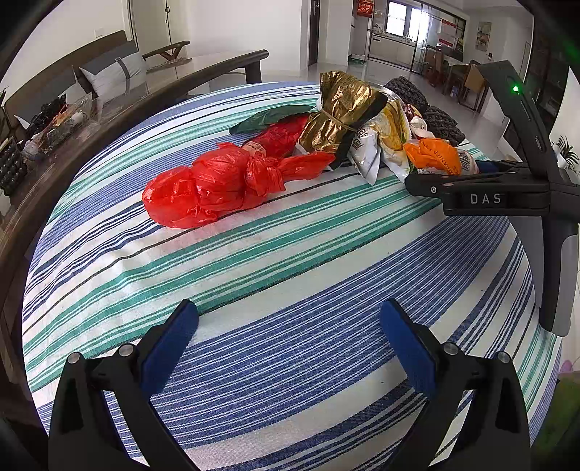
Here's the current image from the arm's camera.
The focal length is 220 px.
- How far is the gold foil packet at [340, 108] away from the striped tablecloth at [290, 261]?
- They're about 11.4 cm apart.
- How far is the red plastic bag at [217, 184] away from pixel [128, 305]?
- They're about 9.6 cm apart.
- How far is pixel [155, 116] away from pixel [224, 172]?
- They're about 32.1 cm apart.
- How far is pixel [149, 125] away from pixel [206, 268]?
- They're about 29.7 cm apart.
- How far is pixel [468, 213] away from pixel [298, 115]?
- They're about 16.4 cm apart.
